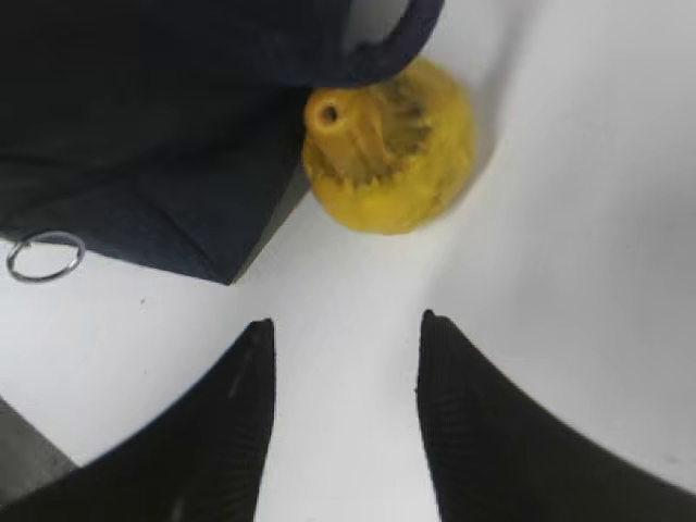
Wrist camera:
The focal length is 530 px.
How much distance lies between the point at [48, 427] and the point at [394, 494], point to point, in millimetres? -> 198 millimeters.
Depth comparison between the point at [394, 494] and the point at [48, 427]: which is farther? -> The point at [48, 427].
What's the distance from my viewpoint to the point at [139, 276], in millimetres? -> 293 millimeters.
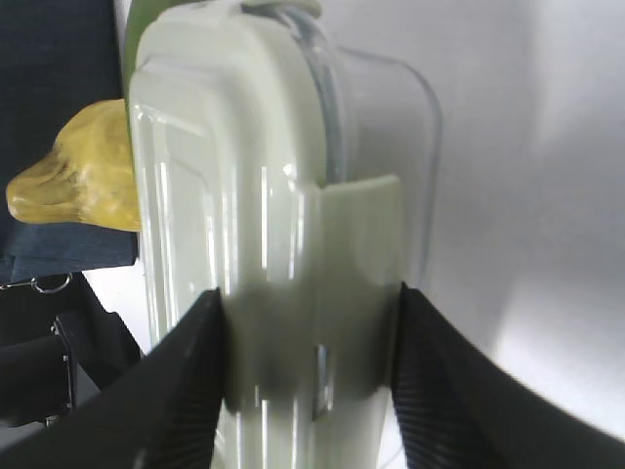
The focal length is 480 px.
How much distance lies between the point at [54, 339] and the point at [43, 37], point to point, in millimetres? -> 436 millimeters.
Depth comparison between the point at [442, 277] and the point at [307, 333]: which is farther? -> The point at [442, 277].
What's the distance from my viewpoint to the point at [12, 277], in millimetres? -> 371 millimeters.
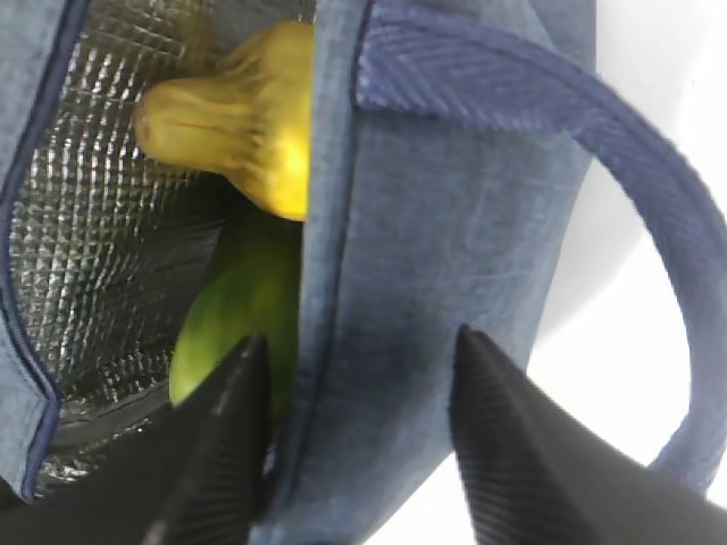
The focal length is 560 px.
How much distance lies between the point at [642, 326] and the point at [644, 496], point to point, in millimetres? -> 172 millimeters.
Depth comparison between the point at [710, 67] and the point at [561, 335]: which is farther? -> The point at [561, 335].
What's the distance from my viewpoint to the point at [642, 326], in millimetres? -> 222 millimeters.
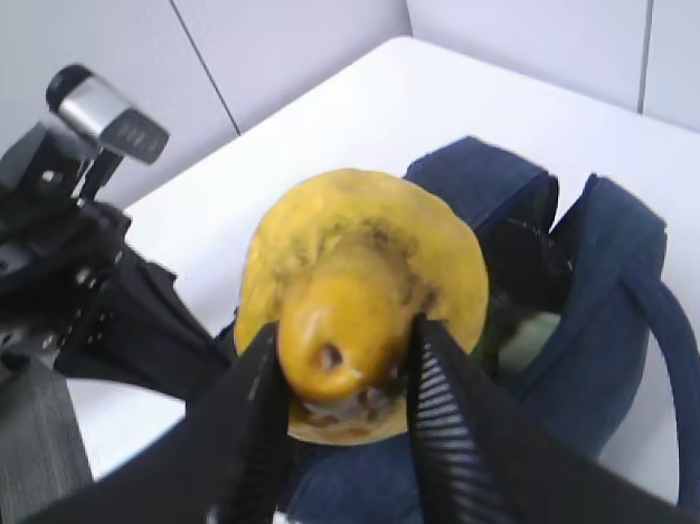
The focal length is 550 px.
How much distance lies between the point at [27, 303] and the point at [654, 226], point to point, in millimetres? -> 287 millimeters.
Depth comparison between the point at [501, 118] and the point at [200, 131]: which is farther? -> The point at [200, 131].
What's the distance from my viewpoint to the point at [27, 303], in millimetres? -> 241 millimeters.
